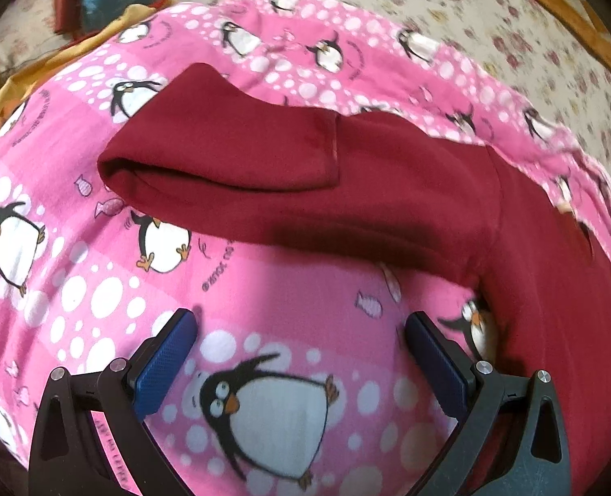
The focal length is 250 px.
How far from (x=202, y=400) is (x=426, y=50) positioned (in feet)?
1.200

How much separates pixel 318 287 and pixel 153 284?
3.27 inches

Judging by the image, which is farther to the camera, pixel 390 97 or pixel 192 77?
pixel 390 97

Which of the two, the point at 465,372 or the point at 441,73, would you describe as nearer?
the point at 465,372

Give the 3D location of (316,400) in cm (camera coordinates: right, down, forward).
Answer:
(0.4, 5.5, 7.9)

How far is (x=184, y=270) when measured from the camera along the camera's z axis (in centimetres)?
11.6

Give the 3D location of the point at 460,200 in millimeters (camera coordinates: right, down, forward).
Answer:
(93, -28, 128)

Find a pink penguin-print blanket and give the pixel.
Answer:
(100, 273)

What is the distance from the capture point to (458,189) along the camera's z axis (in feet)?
0.443

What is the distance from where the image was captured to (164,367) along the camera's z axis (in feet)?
0.241

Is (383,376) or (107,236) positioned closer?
(383,376)

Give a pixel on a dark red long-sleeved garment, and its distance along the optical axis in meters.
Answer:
(344, 183), 0.141 meters

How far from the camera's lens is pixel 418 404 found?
0.266 feet

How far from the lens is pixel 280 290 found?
0.357 ft

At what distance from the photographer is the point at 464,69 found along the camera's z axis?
0.651ft

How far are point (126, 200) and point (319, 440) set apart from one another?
159mm

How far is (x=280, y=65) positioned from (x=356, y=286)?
242 mm

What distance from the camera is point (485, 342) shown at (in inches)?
3.85

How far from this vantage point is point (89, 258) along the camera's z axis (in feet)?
0.351
